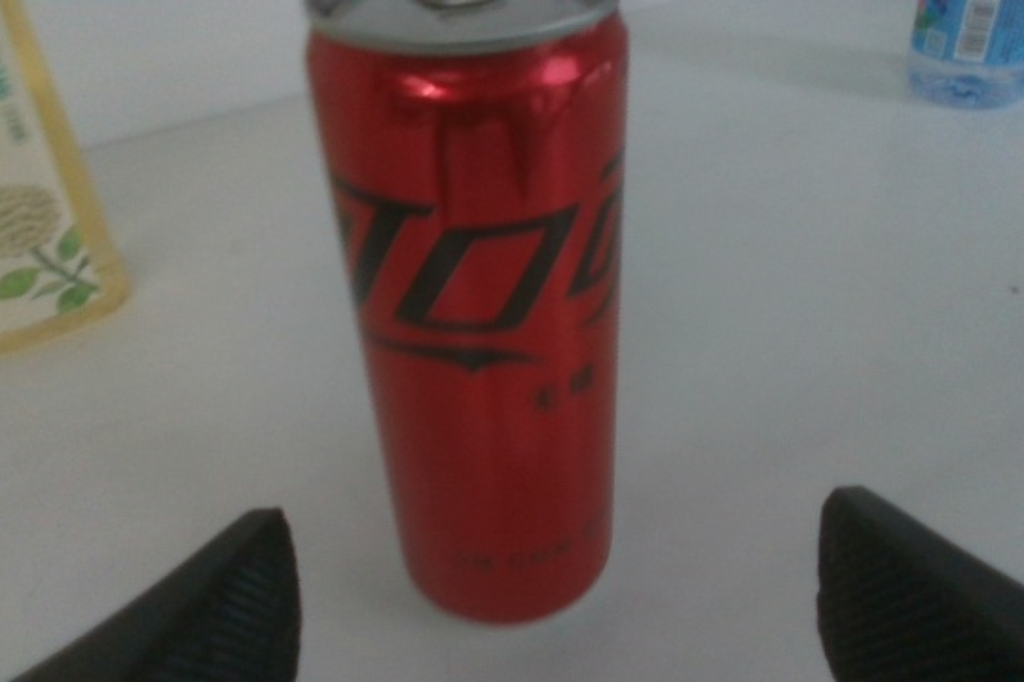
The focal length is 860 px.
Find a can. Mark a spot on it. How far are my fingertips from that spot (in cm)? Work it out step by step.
Where the fingertips would meet: pixel (563, 562), depth ~ 11.9 cm
Can: pixel (469, 302), depth ~ 15.4 cm
Ahead = object depth - fingertip depth = 15.4 - 11.9 = 3.5 cm
Right of the fingertips ~ -1.6 cm
Down from the fingertips ~ -3.8 cm
Distance = sqrt(ahead**2 + right**2 + down**2) = sqrt(3.5**2 + (-1.6)**2 + (-3.8)**2) = 5.4 cm
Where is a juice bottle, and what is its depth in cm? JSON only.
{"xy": [6, 180], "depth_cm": 28.8}
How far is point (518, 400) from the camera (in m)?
0.170
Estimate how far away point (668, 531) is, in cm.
23.9
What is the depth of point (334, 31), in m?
0.139
